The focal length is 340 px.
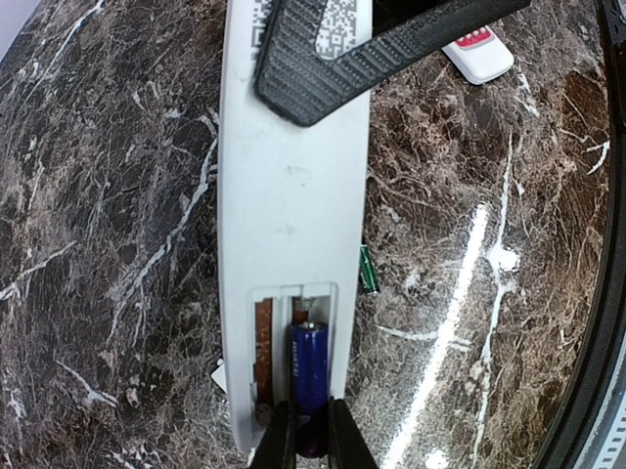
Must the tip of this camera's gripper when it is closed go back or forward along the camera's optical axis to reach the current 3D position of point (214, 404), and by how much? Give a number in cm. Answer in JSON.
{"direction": "forward", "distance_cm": 12.0}

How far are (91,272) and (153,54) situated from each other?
19.6 cm

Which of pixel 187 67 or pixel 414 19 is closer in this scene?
pixel 414 19

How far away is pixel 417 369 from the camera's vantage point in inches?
8.24

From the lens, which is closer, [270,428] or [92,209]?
[270,428]

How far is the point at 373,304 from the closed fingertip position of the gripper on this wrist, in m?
0.132

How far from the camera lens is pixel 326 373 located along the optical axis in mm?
86

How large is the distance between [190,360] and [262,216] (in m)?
0.185

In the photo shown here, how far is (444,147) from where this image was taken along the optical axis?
227 mm

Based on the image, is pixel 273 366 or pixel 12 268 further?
pixel 12 268

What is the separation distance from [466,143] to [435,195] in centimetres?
5.1

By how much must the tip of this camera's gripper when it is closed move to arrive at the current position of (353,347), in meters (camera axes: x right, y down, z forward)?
(0.030, 0.020, 0.121)

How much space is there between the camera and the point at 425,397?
0.207 meters

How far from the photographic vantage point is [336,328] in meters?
0.087

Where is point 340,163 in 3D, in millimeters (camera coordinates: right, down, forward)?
(8, -17, 76)

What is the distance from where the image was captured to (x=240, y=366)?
8.1 cm

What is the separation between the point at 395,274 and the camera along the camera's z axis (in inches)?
8.59

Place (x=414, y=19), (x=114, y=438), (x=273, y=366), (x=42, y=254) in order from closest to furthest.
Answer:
(x=414, y=19) → (x=273, y=366) → (x=114, y=438) → (x=42, y=254)

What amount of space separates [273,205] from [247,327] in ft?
0.100

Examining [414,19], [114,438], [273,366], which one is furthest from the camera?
[114,438]

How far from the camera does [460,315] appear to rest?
0.212m

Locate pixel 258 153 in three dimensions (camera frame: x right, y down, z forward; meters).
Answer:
(-0.010, -0.018, 0.070)

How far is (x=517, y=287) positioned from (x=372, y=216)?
0.124m

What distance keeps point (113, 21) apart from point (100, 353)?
1.048ft

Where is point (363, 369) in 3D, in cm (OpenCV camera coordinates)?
(3.9, 9.0, 21.1)

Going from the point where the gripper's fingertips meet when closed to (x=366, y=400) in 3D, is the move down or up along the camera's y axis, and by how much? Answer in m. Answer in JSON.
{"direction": "down", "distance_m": 0.058}

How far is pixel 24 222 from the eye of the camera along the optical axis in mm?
238
